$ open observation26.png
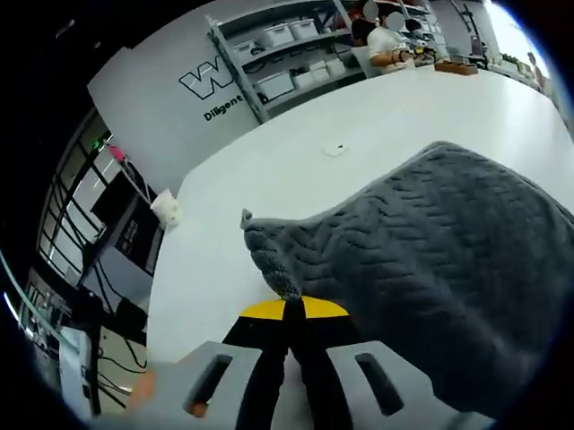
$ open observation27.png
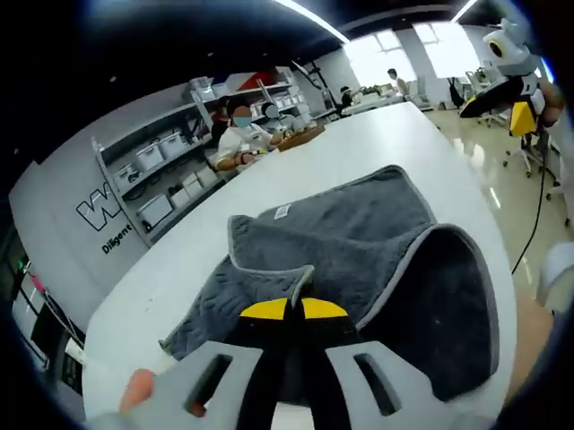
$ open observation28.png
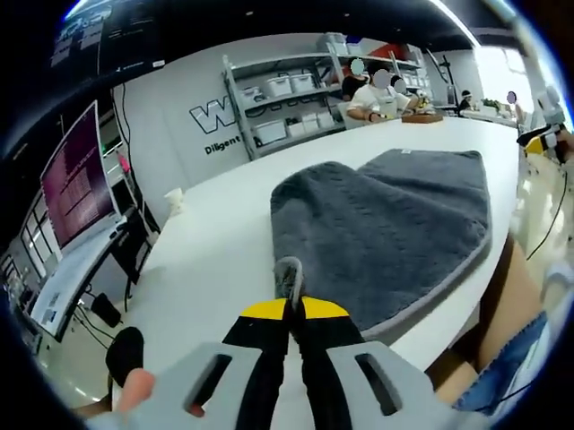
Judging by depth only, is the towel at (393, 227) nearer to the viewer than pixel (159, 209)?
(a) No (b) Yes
b
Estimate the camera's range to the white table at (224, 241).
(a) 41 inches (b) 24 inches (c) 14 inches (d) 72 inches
c
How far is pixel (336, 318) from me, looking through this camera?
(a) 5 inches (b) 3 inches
b
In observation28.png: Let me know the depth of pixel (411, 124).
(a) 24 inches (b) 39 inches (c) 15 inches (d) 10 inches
b
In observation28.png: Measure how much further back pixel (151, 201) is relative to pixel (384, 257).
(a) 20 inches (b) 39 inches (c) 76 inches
c
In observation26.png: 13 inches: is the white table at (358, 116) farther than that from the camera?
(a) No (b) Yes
b
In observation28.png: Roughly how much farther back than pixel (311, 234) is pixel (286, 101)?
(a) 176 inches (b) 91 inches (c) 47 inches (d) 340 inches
b
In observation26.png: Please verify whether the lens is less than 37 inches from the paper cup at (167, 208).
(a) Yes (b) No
a
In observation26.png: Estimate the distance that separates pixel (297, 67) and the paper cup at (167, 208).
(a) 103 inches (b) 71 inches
a
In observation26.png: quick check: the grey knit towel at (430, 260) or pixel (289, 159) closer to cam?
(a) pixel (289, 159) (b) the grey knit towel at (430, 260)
b
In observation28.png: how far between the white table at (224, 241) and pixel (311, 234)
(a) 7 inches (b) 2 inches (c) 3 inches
a
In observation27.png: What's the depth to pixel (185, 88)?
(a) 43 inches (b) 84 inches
b
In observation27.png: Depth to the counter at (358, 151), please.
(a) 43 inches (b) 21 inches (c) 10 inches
b
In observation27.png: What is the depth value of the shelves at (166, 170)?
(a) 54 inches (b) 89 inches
b
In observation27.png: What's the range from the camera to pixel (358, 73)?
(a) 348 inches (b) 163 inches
b
